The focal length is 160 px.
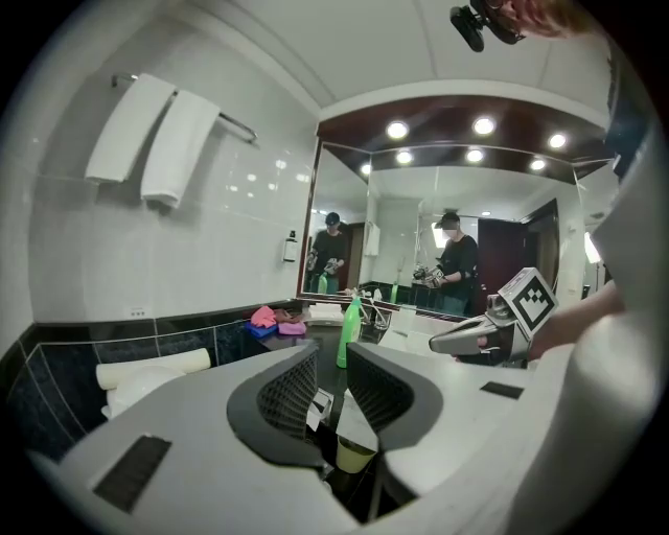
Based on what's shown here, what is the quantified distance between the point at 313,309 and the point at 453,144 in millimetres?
1347

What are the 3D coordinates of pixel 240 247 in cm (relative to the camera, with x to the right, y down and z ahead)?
(-38.6, -7.7, 61.1)

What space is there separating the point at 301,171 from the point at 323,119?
0.48m

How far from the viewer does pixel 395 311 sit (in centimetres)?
85.2

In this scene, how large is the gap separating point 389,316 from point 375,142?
1.12 metres

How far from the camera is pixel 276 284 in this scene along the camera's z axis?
2.617 ft

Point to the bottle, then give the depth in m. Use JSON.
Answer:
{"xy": [347, 332], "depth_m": 0.469}

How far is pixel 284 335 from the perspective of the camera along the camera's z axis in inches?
25.02

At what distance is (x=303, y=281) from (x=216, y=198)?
0.62 m

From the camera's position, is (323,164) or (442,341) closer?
(442,341)

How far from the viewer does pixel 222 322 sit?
559 mm

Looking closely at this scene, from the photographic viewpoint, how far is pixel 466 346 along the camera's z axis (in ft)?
0.56

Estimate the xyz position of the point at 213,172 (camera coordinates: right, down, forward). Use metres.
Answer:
(-0.443, -0.347, 0.457)

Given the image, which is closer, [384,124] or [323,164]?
[384,124]

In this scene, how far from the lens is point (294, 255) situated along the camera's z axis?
79.5 centimetres

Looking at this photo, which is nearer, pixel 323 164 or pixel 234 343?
pixel 234 343

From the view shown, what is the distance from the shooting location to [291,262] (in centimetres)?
86.9

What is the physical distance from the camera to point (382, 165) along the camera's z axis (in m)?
1.10
